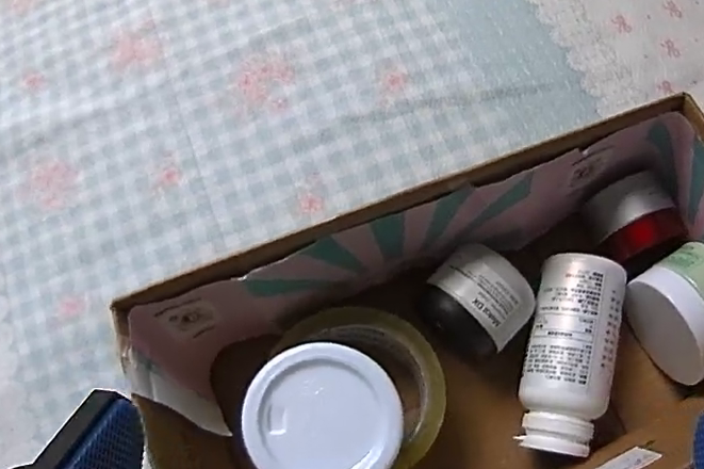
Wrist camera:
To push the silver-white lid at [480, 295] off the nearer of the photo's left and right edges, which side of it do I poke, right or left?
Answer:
left
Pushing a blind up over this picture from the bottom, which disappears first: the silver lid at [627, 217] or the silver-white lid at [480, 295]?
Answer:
the silver-white lid
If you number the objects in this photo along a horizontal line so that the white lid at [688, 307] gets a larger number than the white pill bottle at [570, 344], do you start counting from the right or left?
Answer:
left
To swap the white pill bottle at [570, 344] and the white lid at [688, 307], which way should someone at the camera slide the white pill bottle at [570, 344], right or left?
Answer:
right
